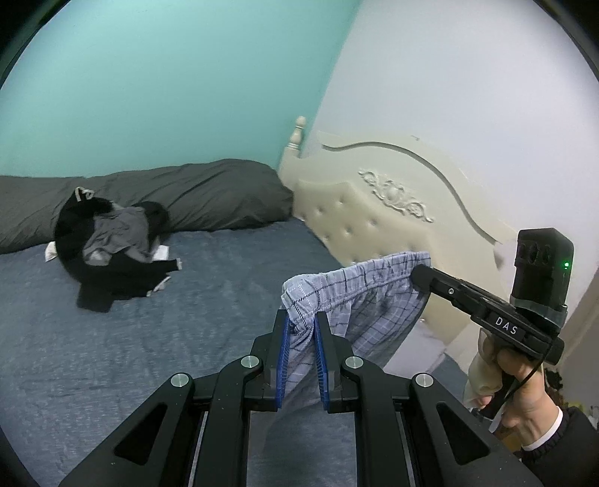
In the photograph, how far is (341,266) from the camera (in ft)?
3.46

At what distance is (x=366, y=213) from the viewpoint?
0.94 m

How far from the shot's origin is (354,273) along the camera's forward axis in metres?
0.16

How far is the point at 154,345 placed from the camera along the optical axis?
0.47 m

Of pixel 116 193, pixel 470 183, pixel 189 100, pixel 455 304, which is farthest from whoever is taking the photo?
pixel 189 100

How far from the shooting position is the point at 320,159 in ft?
3.68

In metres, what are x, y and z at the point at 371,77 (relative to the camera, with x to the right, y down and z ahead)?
(0.365, -0.923, 0.899)

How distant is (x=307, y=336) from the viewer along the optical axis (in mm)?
129

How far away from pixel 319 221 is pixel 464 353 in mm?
903

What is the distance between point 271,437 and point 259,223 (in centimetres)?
90.8

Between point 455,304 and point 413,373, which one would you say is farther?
point 413,373

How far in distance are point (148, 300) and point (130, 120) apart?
81.0 cm

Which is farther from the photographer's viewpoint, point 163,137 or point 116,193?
point 163,137

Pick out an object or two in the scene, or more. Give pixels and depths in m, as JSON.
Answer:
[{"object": "bed", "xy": [210, 300], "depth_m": 0.672}, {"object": "plaid shorts", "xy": [359, 300], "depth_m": 0.157}]

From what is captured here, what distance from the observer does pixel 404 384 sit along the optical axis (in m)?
0.07

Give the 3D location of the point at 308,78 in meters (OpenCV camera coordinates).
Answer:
(0.045, -1.024, 1.055)

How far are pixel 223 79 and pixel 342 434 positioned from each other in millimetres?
1421

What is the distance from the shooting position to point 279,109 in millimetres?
1099
